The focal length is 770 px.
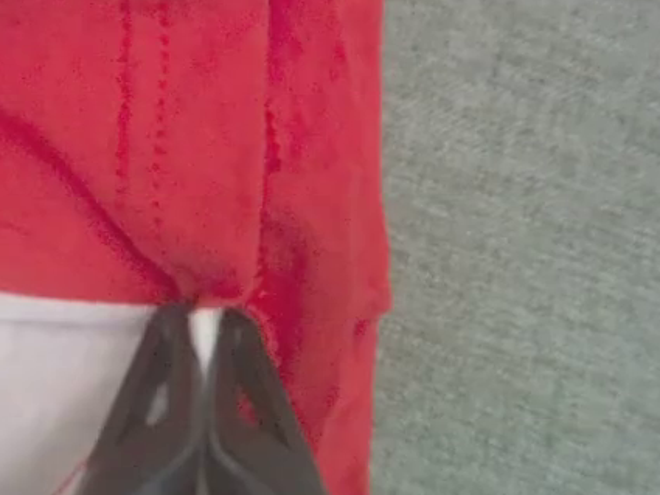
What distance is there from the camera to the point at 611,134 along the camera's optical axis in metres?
0.12

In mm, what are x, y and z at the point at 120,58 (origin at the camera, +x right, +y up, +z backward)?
(-26, 24, -94)

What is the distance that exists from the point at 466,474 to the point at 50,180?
0.06 metres

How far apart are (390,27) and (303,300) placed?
0.138 ft

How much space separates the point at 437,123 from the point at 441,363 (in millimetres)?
33

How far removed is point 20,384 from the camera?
3.57 inches

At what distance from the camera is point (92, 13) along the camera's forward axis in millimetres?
94

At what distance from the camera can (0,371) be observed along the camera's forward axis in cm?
9.0

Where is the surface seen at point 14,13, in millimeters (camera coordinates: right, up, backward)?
(-39, 30, -91)

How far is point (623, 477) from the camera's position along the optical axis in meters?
0.10

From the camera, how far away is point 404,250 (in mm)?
106

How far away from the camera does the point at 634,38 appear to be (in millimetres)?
119

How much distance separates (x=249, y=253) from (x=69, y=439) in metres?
0.03

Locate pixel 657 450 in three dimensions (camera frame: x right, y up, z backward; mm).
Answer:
(40, -26, -106)

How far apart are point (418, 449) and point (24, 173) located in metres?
0.06

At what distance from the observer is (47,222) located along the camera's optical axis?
0.09m

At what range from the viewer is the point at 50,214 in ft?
0.31

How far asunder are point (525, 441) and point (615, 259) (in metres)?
0.03
